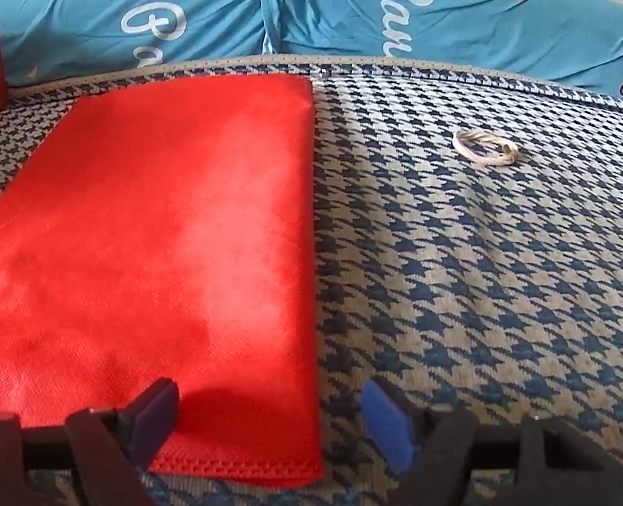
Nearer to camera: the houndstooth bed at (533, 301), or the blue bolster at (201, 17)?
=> houndstooth bed
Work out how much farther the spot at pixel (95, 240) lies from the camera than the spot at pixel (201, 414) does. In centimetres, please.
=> 9.1
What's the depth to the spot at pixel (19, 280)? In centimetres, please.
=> 22.0
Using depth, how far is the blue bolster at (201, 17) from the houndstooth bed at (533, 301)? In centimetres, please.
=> 48.0
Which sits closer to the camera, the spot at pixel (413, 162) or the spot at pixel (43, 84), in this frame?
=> spot at pixel (413, 162)
